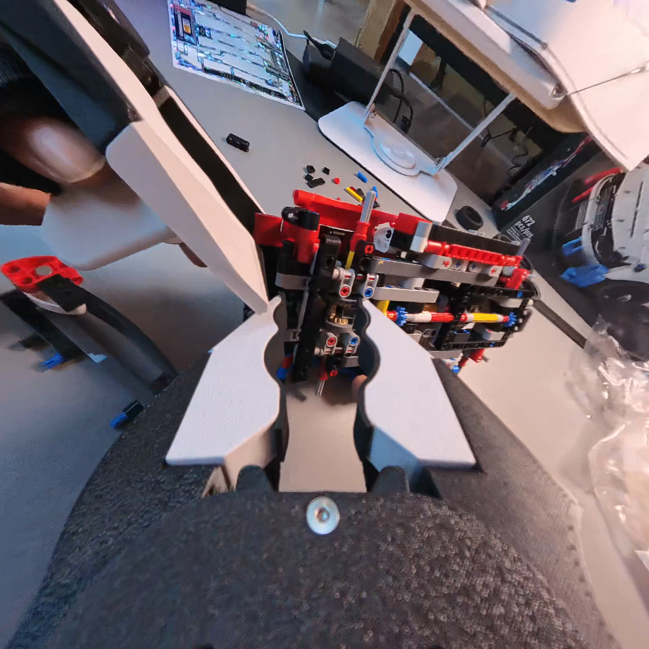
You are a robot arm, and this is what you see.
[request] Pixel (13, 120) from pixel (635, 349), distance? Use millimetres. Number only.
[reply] 675
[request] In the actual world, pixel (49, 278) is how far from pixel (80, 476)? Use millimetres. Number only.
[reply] 99
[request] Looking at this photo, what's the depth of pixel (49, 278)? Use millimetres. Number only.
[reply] 133
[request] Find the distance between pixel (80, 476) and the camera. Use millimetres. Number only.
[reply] 136
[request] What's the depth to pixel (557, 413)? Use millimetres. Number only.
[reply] 313
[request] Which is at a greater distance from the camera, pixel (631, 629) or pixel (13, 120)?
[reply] pixel (631, 629)
